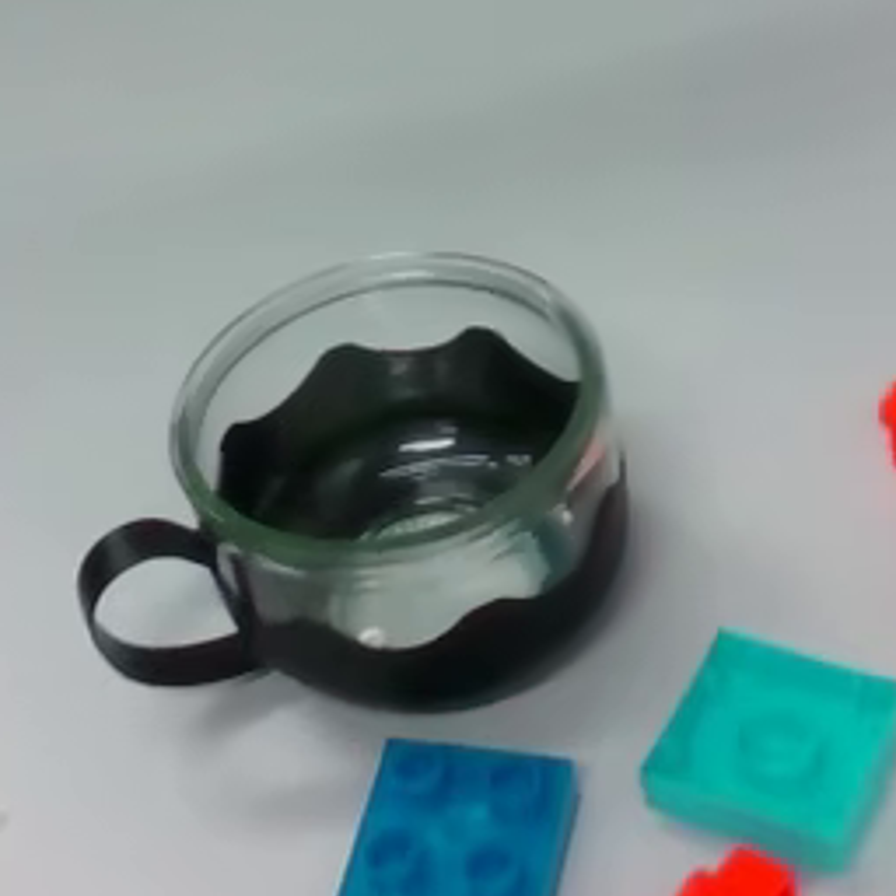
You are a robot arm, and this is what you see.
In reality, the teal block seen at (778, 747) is three centimetres wide.
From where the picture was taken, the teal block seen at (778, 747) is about thirty-three centimetres away.
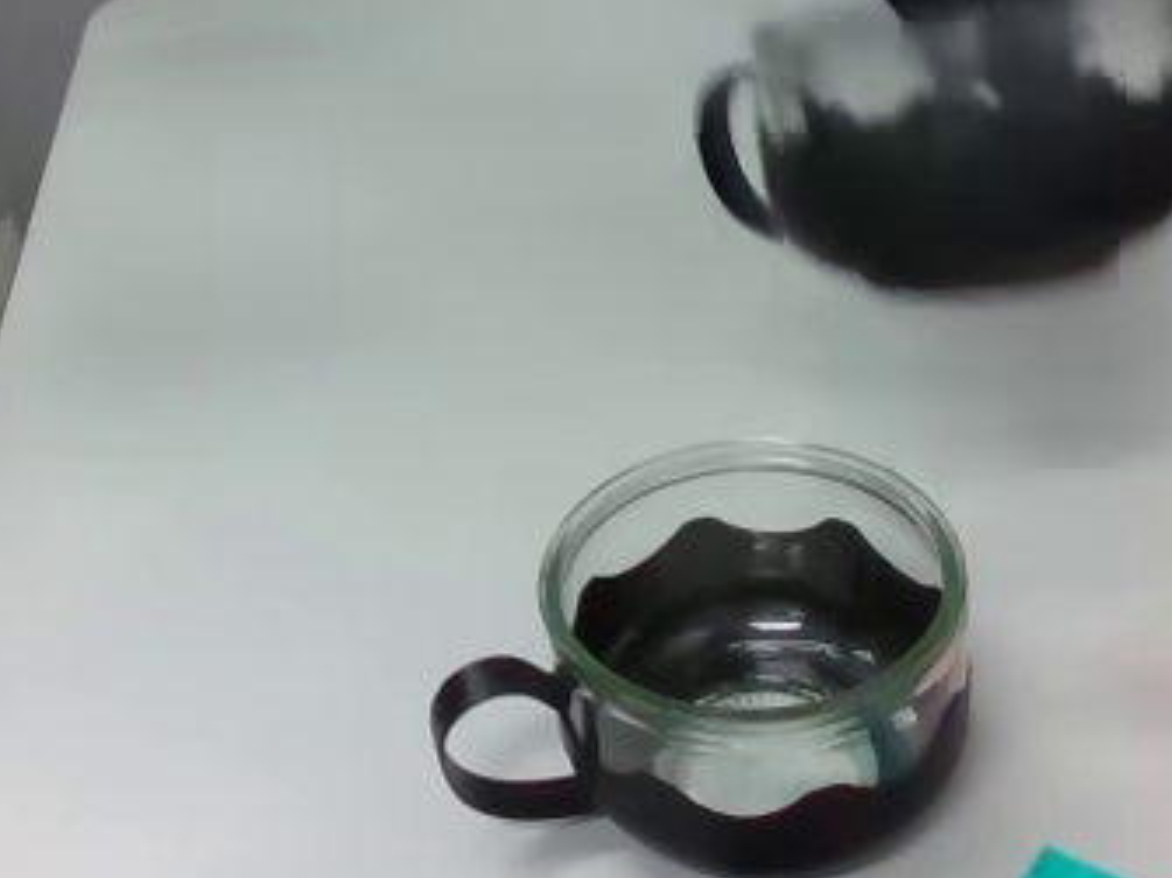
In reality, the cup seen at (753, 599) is eight centimetres wide.
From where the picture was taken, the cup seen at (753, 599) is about forty-one centimetres away.
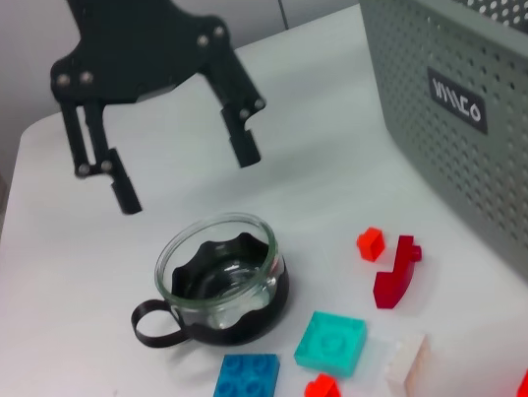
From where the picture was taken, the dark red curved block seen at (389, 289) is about thirty-five centimetres away.
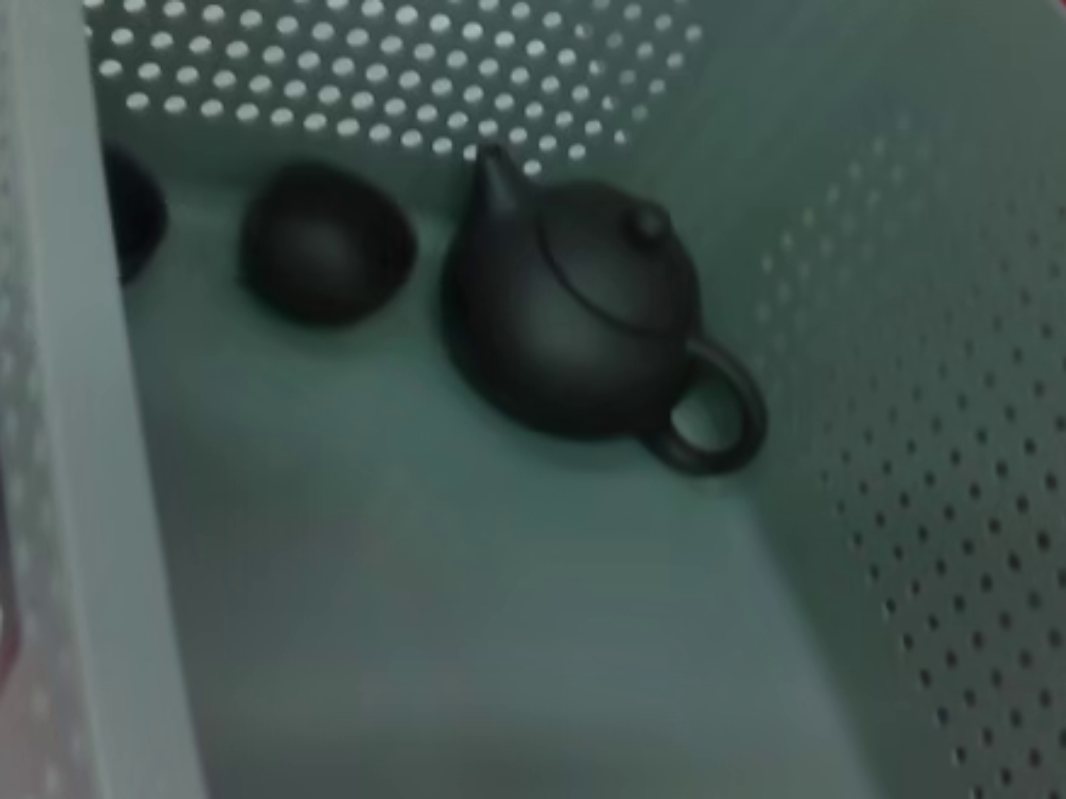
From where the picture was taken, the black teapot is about forty centimetres away.
